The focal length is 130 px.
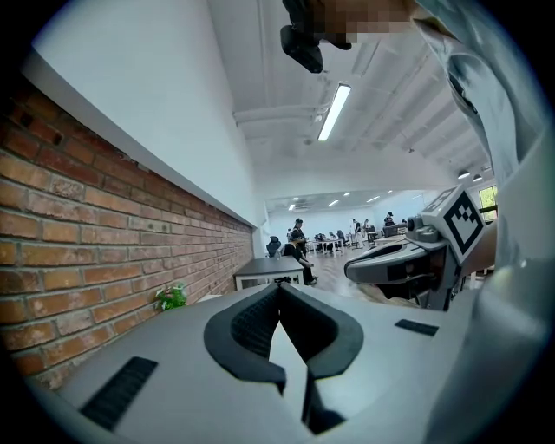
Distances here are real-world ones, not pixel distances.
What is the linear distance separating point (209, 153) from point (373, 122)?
3.632m

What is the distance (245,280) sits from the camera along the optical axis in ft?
4.822

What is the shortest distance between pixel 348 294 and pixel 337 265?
6.394ft

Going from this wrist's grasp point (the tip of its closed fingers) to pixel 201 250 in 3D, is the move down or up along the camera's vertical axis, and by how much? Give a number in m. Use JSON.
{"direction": "down", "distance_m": 0.152}

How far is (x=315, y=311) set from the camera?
0.210 ft

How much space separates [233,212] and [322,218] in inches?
174.09

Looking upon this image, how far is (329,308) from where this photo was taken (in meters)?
0.062

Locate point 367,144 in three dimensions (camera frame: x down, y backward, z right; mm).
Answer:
(-2306, -3140, 2627)

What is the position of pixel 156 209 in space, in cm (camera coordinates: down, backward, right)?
(-5.9, -48.8, -57.8)

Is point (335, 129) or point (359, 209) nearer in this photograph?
point (335, 129)

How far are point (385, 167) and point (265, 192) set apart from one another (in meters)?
3.889

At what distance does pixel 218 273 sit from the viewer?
1.052 meters

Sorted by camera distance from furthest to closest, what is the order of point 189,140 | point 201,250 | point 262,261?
point 262,261
point 201,250
point 189,140

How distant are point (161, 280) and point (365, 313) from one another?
74.6 cm

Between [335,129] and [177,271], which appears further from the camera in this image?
[335,129]

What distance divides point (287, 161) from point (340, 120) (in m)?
1.617

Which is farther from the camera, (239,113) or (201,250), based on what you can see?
(239,113)

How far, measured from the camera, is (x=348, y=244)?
5.061 m

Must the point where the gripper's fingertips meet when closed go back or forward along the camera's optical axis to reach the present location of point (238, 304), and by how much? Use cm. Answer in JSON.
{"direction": "back", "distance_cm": 4.0}

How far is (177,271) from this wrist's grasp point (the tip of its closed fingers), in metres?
0.753

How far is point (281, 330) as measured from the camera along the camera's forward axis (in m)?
0.432

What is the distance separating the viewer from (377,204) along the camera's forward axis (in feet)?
15.836

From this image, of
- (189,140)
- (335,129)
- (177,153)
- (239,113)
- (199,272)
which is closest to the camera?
(177,153)

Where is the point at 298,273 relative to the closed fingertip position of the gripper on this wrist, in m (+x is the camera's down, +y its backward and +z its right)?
(0.540, -1.324, 0.220)

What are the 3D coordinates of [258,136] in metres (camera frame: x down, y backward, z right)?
(-1.782, -2.446, -0.416)

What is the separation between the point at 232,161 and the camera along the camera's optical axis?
4.702ft

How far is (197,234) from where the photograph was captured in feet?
2.741
